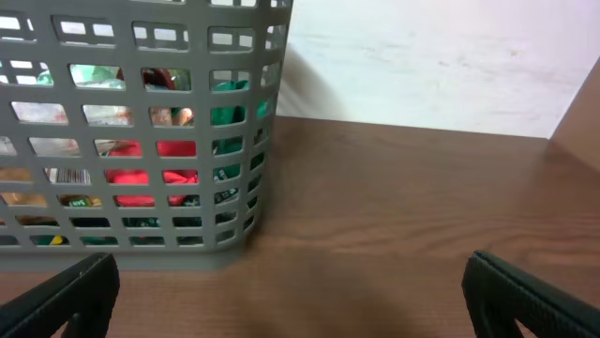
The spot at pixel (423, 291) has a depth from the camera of 292 millimetres.
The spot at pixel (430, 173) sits 480 millimetres from the camera.
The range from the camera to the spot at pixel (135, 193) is 212 millimetres.
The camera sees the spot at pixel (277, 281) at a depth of 287 millimetres.
